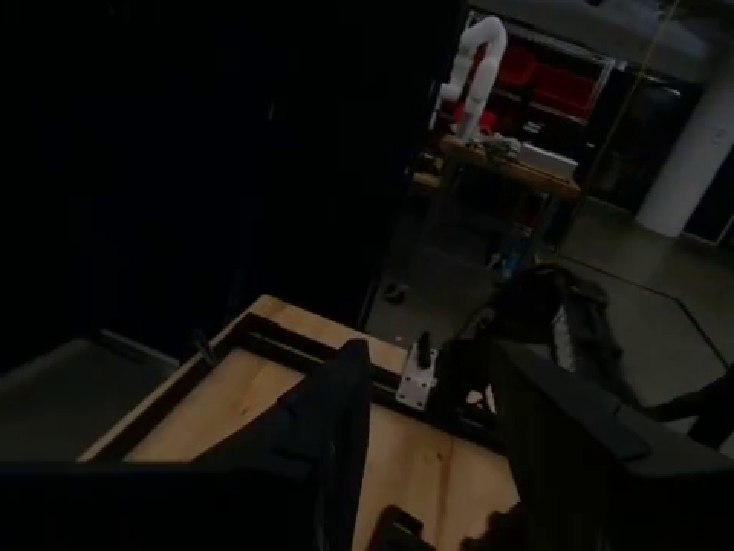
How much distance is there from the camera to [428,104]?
1244 millimetres

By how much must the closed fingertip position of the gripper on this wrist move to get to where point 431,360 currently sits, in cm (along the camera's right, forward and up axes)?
(10.9, 82.7, -14.1)

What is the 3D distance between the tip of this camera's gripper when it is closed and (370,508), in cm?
58.9

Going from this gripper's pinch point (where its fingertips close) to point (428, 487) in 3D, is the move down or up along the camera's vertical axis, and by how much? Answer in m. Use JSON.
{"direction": "down", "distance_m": 0.276}

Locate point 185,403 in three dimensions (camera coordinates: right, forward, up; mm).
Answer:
(-252, 701, -179)

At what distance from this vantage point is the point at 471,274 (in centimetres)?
350.3

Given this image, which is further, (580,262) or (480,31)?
(580,262)

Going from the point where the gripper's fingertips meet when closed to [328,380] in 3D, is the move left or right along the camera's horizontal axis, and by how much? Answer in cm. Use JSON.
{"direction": "left", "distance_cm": 2.2}

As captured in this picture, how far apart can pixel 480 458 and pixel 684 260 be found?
5.560 m

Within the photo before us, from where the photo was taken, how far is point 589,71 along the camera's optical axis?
3855mm

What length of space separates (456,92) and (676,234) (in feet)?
14.602

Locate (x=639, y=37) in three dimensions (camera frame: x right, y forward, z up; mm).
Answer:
(2664, 4679, 2318)

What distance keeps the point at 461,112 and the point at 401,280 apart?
1.082 meters

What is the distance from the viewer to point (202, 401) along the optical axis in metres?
0.714

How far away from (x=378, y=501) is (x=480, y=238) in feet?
9.831

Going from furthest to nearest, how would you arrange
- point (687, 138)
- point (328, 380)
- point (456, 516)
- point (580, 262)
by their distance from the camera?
1. point (687, 138)
2. point (580, 262)
3. point (456, 516)
4. point (328, 380)

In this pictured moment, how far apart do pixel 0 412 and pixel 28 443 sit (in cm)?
16.3

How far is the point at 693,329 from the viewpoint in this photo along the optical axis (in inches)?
150.48

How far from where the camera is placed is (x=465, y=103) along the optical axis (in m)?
2.500

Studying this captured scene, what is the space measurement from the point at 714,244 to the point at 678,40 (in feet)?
7.919

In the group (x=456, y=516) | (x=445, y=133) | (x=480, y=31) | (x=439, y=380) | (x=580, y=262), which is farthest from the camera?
(x=580, y=262)

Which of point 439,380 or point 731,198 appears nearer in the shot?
point 439,380

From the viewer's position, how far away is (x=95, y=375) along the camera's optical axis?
1.840 metres

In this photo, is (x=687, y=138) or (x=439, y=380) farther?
(x=687, y=138)

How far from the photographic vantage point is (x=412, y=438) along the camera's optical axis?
763mm

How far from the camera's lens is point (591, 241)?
5.089 meters

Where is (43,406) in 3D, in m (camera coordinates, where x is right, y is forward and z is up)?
(-1.062, 1.663, -0.431)
